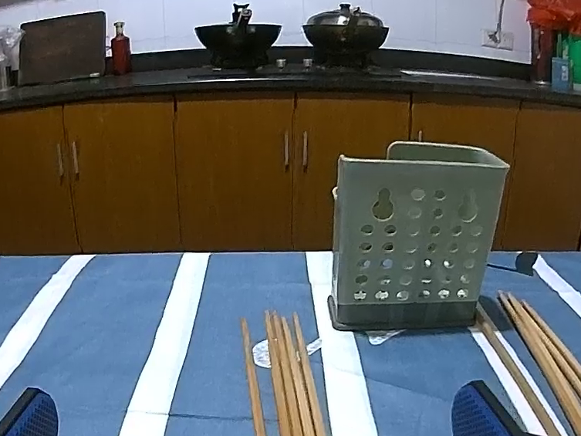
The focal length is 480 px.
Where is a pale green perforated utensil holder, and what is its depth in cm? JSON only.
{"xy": [414, 240], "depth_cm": 34.9}
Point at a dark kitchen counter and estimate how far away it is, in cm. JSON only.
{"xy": [334, 79], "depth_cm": 140.0}
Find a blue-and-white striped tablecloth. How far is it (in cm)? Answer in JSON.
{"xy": [119, 353], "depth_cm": 35.5}
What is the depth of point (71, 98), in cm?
142.3
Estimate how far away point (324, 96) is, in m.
1.424
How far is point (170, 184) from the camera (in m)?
1.543
